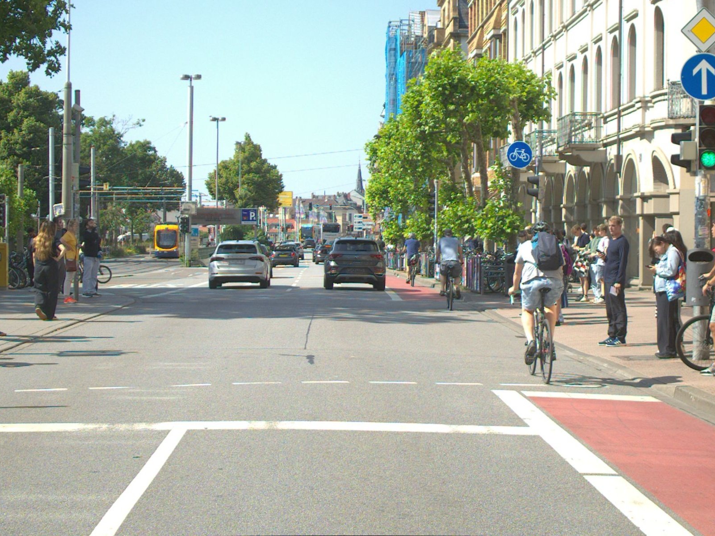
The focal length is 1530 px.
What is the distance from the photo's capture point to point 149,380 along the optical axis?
15.5 meters

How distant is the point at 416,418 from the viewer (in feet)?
41.5

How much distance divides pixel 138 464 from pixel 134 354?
8472 mm

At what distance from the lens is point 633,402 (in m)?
14.6

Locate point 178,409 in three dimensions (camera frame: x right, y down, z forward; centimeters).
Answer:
(-152, 120, 1298)

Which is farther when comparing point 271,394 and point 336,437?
point 271,394

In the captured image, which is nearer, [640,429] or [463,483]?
[463,483]

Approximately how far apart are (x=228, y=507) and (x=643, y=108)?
3733 centimetres

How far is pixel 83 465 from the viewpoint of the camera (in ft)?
32.8

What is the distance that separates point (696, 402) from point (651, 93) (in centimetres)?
2948

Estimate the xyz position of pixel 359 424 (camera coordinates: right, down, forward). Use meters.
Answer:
(0.01, 1.23, 12.09)

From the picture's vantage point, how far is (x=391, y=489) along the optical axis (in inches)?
355

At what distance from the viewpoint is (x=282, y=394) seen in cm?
1415

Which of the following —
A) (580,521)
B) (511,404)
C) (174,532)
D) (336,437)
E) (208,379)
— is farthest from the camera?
(208,379)

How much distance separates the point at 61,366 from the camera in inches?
665

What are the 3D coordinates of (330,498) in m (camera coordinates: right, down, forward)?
(-0.16, 1.32, 8.86)

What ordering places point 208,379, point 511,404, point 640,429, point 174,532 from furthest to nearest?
point 208,379
point 511,404
point 640,429
point 174,532

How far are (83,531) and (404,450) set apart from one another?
3401 millimetres

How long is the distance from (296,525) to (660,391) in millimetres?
8622

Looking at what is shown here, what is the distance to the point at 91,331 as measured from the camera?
885 inches

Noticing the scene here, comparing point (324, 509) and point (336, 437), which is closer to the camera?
point (324, 509)

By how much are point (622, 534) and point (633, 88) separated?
38.7 meters

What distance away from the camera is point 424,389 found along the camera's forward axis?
49.2 ft
